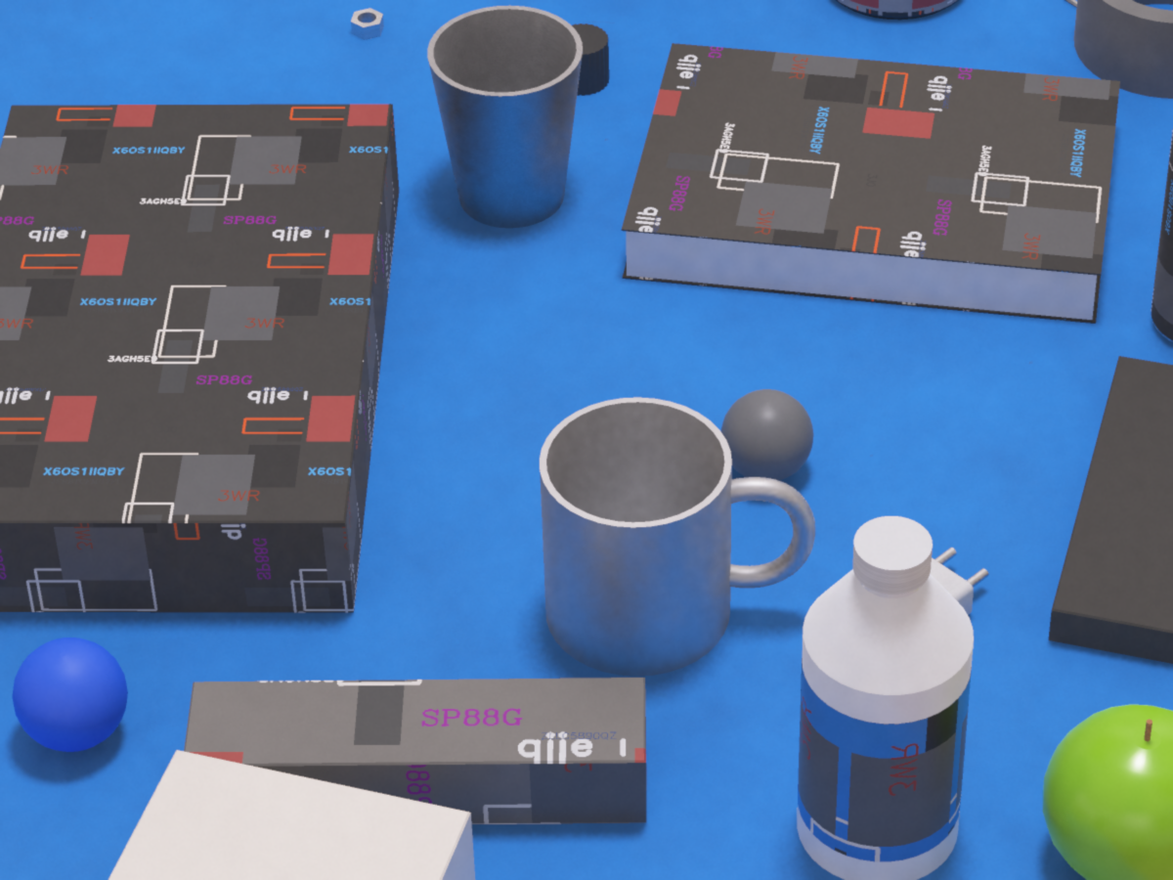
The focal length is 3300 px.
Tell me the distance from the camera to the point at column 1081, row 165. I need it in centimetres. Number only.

165

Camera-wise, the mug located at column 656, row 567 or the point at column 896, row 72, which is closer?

mug located at column 656, row 567

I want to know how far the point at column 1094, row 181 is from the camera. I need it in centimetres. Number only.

164

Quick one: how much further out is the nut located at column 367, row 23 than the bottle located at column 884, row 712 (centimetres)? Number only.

52

